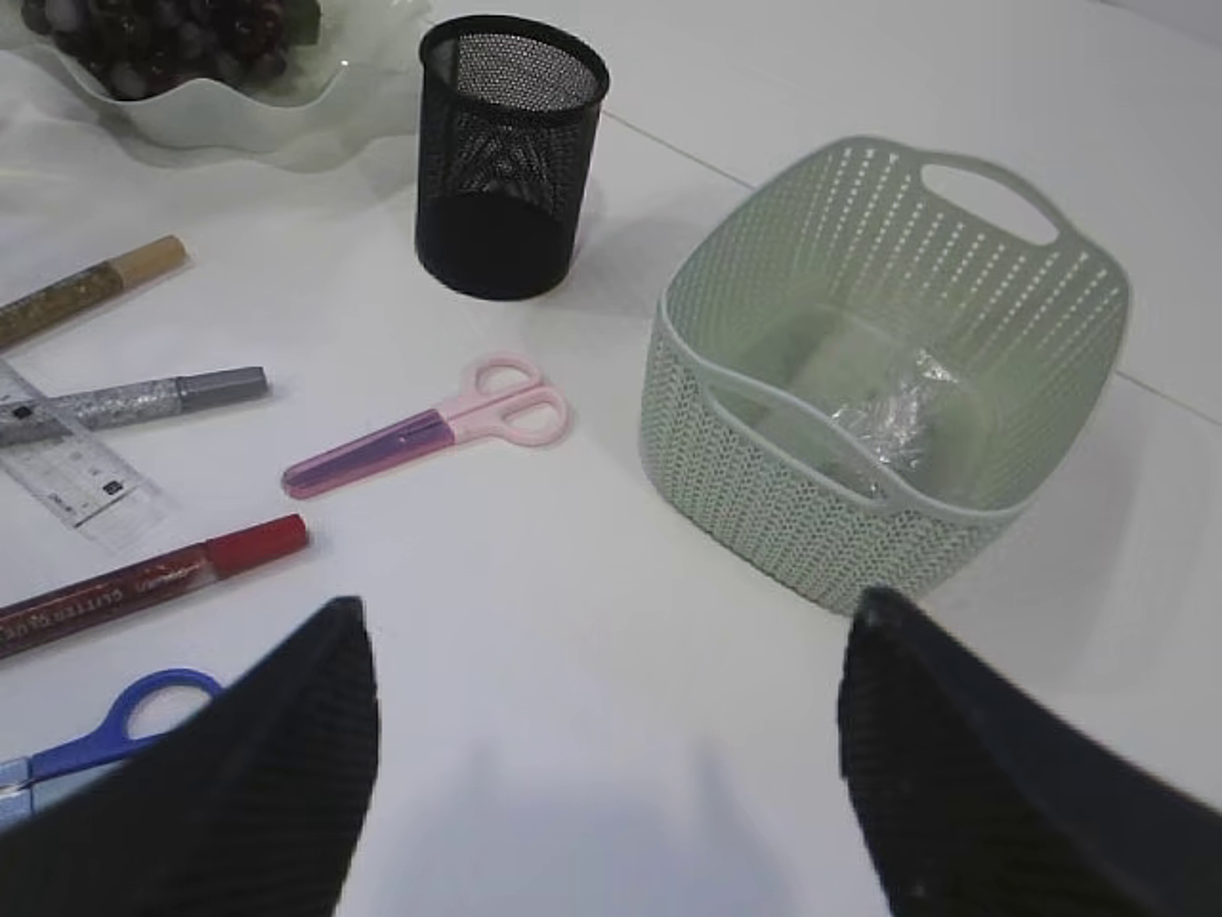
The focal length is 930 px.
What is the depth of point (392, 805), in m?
0.291
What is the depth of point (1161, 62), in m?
0.827
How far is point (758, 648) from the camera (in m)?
0.353
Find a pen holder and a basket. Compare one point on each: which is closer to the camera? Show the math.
Pen holder: pixel (506, 153), depth: about 39.8 cm
Basket: pixel (766, 457), depth: about 32.2 cm
Comparison: 32.2 < 39.8
Closer to the camera: basket
